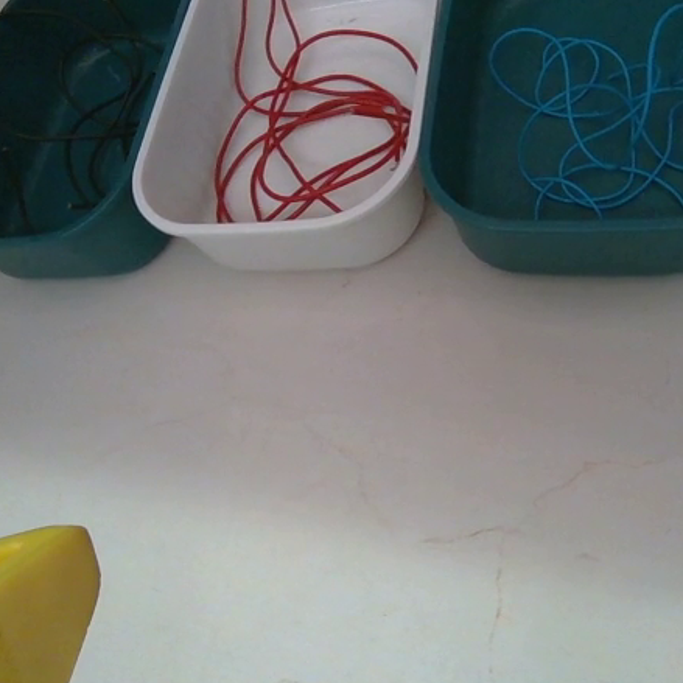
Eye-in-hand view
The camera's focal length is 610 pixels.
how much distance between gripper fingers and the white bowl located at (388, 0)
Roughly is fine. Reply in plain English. The Euclidean distance from the gripper fingertips to the white bowl is 43 centimetres.
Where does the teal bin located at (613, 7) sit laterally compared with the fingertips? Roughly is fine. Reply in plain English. The sideways correction needed to align the end effector with the teal bin located at (613, 7) is 13 centimetres to the right.
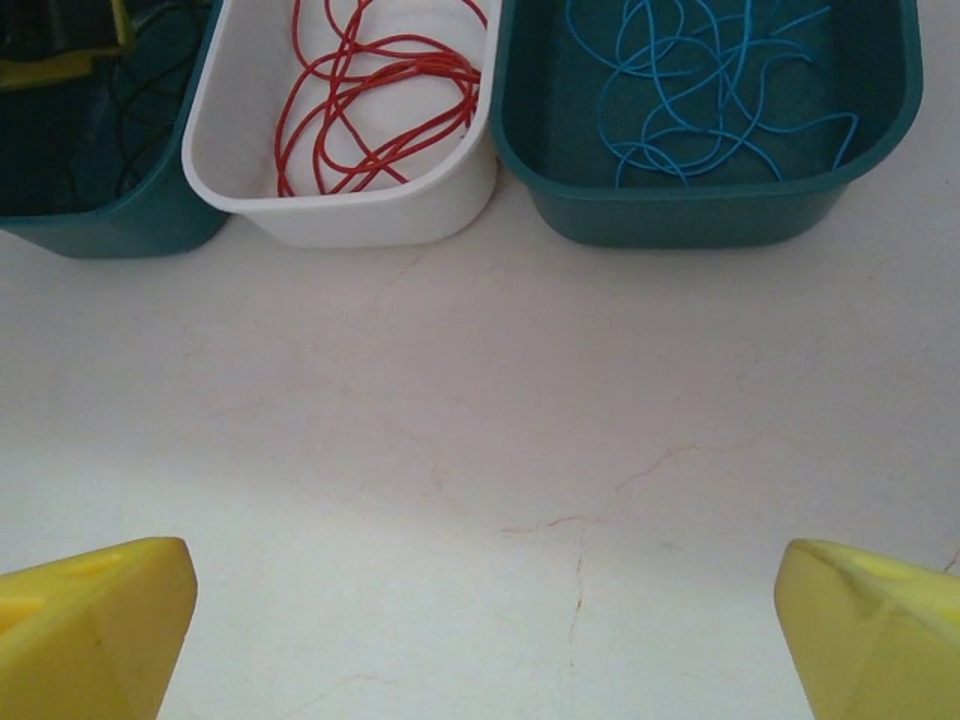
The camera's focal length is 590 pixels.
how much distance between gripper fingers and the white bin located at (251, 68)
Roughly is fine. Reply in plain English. The Euclidean distance from the gripper fingertips to the white bin located at (251, 68) is 35 centimetres.
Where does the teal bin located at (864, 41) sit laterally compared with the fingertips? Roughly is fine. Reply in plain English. The sideways correction needed to align the end effector with the teal bin located at (864, 41) is 16 centimetres to the right.
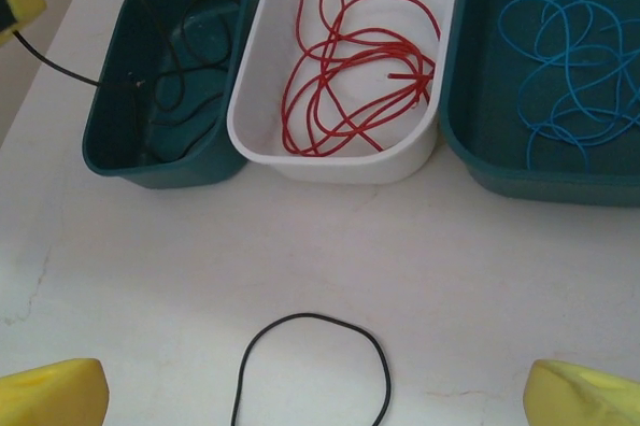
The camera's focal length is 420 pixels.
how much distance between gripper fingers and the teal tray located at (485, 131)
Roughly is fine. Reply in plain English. The Euclidean distance from the gripper fingertips to the teal tray located at (485, 131) is 27 centimetres.
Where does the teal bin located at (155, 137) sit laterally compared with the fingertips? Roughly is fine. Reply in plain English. The sideways correction needed to align the end effector with the teal bin located at (155, 137) is 17 centimetres to the left.
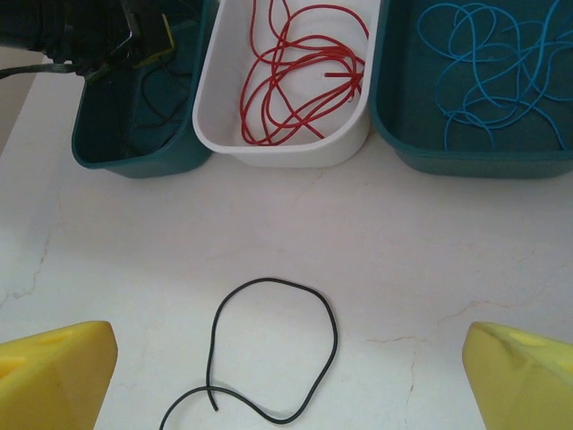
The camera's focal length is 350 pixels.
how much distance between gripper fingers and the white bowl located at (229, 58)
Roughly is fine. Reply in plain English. The Euclidean distance from the gripper fingertips to the white bowl is 34 centimetres.
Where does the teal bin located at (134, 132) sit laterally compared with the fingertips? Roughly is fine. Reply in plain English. The sideways correction needed to align the end effector with the teal bin located at (134, 132) is 20 centimetres to the left.
